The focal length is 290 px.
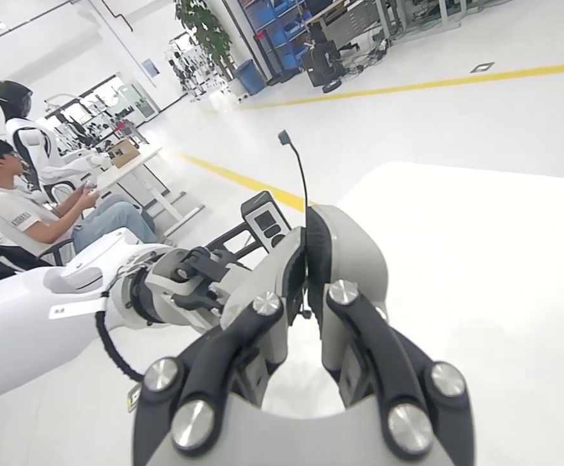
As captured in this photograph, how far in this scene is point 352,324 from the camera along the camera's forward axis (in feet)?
0.258

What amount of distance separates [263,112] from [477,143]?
332.3 cm

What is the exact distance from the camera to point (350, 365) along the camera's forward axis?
82mm

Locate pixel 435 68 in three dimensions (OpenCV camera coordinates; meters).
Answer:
(1.364, -1.452, 2.355)

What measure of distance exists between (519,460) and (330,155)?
2.192 metres

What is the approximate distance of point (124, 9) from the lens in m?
5.288

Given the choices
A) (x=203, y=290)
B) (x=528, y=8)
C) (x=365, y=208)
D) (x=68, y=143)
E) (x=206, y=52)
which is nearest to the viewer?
(x=203, y=290)

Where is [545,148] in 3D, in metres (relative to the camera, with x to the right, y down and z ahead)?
(1.221, -0.393, 1.207)

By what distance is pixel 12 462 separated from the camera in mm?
1612

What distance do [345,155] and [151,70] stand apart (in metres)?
5.489

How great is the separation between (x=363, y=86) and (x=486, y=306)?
3.194m

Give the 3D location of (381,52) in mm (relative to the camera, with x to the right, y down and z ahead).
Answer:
(1239, -2233, 3346)

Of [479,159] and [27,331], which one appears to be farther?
[479,159]

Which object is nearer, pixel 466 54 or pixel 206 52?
pixel 466 54

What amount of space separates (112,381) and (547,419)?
6.512ft

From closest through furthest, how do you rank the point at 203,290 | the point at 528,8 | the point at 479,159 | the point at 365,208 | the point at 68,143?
the point at 203,290
the point at 365,208
the point at 479,159
the point at 528,8
the point at 68,143

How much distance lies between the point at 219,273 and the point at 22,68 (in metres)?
6.993

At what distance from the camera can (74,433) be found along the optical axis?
5.064 feet

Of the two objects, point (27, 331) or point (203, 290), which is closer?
point (203, 290)

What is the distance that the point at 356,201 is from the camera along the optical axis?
519mm

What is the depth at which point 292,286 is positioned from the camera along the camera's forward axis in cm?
10.2

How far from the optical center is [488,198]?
373 millimetres

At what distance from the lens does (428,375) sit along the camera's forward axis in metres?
0.067
